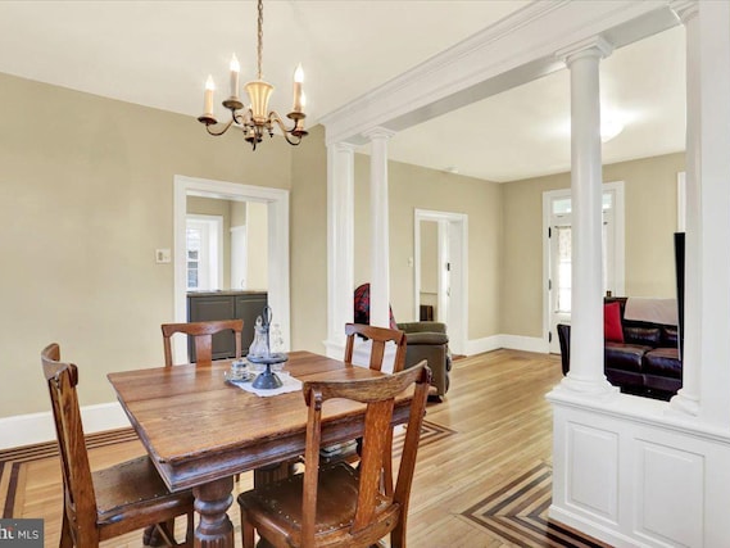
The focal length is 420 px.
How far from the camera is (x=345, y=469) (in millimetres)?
1657

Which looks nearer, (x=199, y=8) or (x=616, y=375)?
(x=199, y=8)

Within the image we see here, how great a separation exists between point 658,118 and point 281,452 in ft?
14.6

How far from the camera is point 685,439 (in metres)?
1.70

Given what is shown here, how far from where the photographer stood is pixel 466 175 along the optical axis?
618 centimetres

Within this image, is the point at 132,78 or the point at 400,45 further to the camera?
the point at 132,78

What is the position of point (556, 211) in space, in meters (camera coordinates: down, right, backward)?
(-0.94, 2.86, -6.24)

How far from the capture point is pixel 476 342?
6407 millimetres

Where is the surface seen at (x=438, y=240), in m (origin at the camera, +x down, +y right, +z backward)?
(-0.56, 1.22, -6.94)

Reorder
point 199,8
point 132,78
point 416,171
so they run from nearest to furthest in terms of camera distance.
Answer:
point 199,8, point 132,78, point 416,171

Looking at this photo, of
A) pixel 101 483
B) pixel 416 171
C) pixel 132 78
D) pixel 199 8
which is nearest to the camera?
pixel 101 483

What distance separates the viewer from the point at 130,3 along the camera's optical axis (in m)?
2.22

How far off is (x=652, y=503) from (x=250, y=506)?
66.6 inches

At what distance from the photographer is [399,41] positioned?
8.42 feet

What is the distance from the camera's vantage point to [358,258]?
4.82 m

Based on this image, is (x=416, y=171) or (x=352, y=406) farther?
(x=416, y=171)

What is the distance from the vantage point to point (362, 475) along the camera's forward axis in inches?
49.1

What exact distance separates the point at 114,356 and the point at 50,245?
980 millimetres

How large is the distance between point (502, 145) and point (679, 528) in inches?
155

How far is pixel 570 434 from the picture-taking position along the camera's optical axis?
2.06 m

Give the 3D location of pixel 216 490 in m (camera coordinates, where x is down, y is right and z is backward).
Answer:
(0.69, -0.48, -1.34)

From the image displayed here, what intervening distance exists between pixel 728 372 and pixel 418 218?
4276mm

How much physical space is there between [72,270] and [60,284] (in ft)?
0.43
